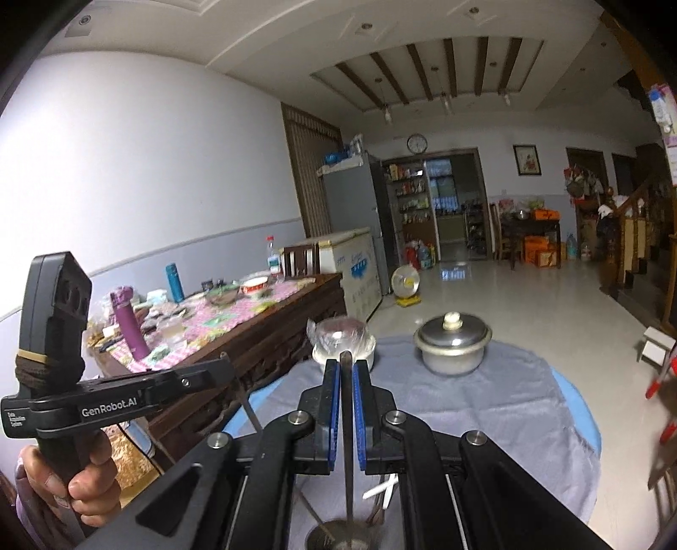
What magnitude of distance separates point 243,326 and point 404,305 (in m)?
2.28

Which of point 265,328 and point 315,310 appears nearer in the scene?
point 265,328

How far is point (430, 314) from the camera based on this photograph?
2437 mm

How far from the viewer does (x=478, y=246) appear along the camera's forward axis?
440.0cm

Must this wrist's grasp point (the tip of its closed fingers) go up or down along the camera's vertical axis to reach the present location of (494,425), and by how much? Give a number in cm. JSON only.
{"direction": "down", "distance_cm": 22.7}

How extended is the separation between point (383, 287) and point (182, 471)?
308.8 centimetres

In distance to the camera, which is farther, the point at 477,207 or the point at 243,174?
the point at 477,207

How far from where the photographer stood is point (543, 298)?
2152 millimetres

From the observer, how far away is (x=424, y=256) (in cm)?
419.2

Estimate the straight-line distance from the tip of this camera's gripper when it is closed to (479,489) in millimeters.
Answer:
89

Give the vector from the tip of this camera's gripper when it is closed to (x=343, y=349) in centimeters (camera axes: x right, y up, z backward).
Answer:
(0.1, -9.6, -53.5)

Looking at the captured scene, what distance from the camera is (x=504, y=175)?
3.44 meters

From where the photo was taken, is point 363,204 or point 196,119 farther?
point 363,204

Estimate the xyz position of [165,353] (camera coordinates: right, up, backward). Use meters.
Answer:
(-0.488, -0.153, -0.584)

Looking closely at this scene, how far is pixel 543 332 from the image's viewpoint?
5.332 ft

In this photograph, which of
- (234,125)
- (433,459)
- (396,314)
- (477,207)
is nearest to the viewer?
(433,459)

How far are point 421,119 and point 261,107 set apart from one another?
303.1 centimetres

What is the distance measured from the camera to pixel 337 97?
2648mm

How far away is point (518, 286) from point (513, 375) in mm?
2674

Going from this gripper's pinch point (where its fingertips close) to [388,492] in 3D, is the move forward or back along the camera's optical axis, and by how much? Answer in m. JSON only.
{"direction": "forward", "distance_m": 0.212}

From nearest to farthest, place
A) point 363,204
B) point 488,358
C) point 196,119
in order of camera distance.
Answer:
point 488,358 → point 196,119 → point 363,204

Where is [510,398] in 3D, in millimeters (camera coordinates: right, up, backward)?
(389, -233, -479)

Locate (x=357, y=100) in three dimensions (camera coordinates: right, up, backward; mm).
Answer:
(210, 2797, -2875)

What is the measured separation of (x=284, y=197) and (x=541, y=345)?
8.662 feet

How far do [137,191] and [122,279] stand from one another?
0.53m

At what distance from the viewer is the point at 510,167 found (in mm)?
3341

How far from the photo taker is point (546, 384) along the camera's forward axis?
47.0cm
